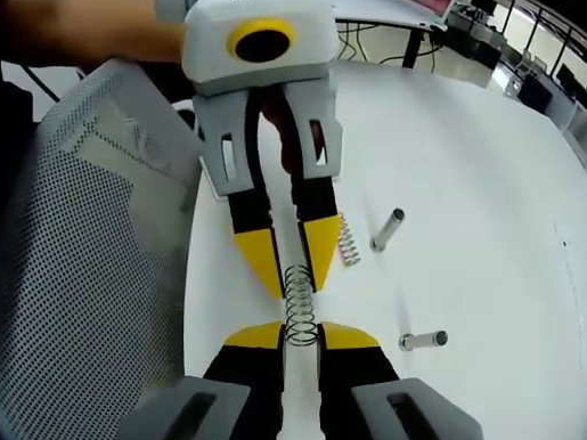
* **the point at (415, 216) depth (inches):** 9.6
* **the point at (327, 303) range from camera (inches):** 7.8
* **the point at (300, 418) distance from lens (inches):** 5.7
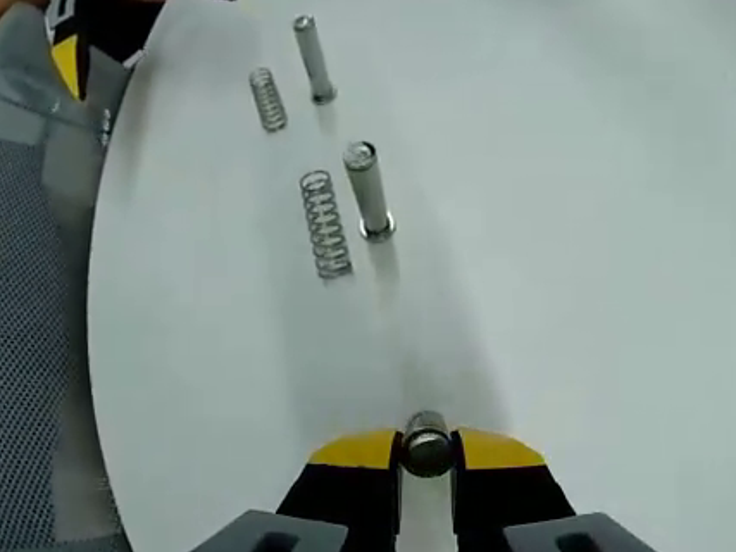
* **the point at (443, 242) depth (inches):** 6.5
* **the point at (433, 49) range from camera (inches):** 8.3
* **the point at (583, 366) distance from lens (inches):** 5.4
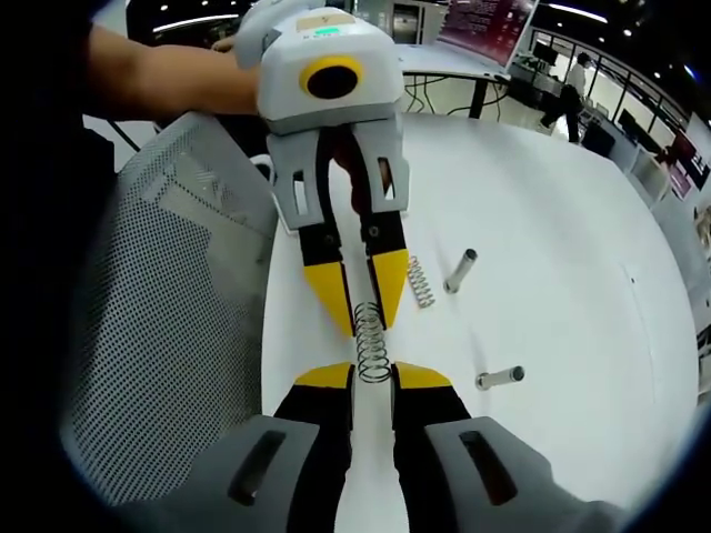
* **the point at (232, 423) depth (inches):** 6.0
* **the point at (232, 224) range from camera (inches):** 9.3
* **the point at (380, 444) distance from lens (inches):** 5.8
